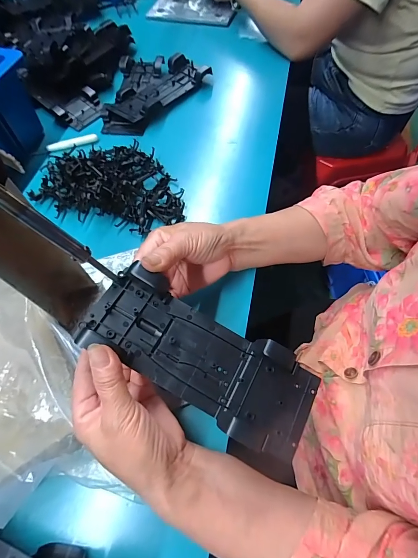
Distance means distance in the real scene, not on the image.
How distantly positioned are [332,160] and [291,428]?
0.80 meters

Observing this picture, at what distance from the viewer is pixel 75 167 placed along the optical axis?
1.338 feet

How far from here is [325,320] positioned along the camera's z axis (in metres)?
0.44

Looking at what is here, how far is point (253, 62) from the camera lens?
0.61 m

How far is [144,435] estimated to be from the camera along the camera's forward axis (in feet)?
0.71

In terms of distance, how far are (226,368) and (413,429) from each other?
0.478 feet

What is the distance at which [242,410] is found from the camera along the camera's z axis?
0.24 metres

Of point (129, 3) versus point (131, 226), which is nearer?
point (131, 226)

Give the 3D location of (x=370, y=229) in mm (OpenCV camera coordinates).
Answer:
(189, -58, 350)

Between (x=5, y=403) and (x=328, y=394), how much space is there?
327mm

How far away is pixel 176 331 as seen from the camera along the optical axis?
259 mm

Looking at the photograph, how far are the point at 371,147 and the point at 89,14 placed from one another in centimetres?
73.8

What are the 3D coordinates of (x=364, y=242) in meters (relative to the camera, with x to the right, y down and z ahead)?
(0.187, -0.044, 0.360)

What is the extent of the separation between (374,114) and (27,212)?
80.9 cm

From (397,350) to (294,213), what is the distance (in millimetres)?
181

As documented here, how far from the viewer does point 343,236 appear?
1.182 ft

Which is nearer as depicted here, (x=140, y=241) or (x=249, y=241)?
(x=249, y=241)

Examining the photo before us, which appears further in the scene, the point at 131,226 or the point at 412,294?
the point at 131,226

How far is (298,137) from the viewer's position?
960mm

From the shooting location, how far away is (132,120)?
0.50 metres

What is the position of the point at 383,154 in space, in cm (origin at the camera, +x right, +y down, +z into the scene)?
(47.6, -33.9, 81.8)

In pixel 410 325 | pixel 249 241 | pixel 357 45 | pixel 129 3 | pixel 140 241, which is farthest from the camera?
pixel 129 3

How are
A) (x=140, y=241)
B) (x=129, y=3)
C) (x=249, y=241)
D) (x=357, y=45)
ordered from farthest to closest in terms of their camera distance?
(x=129, y=3), (x=357, y=45), (x=140, y=241), (x=249, y=241)
